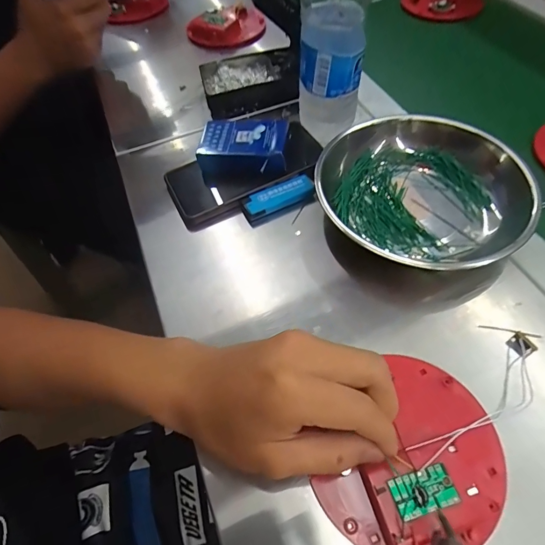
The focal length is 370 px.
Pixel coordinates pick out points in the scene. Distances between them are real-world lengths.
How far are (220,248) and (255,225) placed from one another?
4.7 centimetres

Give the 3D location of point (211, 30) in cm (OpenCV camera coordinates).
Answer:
(-9.1, -36.0, 55.0)

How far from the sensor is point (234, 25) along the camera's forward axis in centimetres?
56.2

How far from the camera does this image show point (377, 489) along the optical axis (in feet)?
0.706

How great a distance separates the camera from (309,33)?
346mm

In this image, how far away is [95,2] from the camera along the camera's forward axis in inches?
19.54

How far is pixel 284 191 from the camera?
36.8 centimetres

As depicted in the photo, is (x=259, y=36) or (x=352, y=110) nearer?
(x=352, y=110)

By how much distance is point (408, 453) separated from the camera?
0.227 m

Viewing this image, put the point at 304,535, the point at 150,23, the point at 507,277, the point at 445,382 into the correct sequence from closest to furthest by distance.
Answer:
the point at 445,382 < the point at 507,277 < the point at 304,535 < the point at 150,23

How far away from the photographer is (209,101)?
449mm

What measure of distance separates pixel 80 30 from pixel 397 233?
1.657 ft

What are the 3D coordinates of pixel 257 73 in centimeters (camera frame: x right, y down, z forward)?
(-1.9, -26.0, 48.3)

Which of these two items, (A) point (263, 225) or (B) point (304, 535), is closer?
(A) point (263, 225)

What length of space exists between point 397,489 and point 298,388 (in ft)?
0.315

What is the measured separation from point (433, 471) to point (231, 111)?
0.428 meters

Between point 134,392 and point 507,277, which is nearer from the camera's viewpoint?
point 134,392

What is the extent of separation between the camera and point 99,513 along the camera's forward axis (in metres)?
0.321

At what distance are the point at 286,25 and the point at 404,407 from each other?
43.5 centimetres

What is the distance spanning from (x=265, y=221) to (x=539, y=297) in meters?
0.243

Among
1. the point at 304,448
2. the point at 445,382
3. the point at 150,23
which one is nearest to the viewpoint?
the point at 304,448

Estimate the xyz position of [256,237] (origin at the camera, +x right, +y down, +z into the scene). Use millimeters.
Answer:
(-16, -34, 357)

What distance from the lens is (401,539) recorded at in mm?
203
